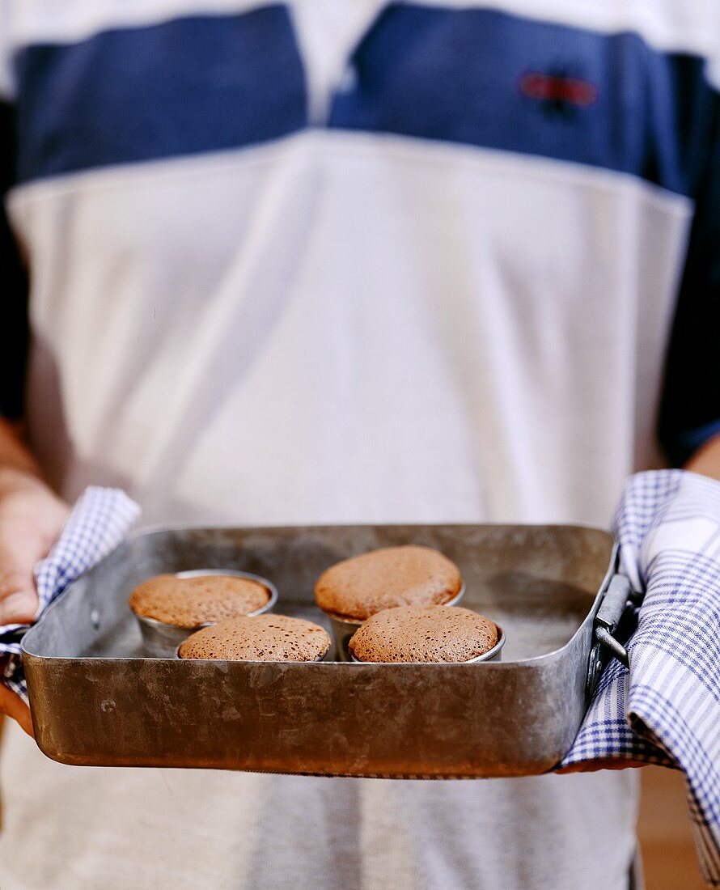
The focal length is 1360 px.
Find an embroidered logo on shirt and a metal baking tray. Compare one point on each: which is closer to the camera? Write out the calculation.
Embroidered logo on shirt: pixel (558, 91), depth ≈ 90.0 cm
Metal baking tray: pixel (325, 699), depth ≈ 60.2 cm
Compare the depths: 60.2 < 90.0
Closer: metal baking tray
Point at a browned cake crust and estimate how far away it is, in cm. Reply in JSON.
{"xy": [258, 641], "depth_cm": 69.1}
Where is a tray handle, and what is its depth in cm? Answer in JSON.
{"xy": [609, 628], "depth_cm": 65.4}
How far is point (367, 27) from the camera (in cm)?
89.2
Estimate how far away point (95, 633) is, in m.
0.737
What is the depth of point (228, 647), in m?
0.684
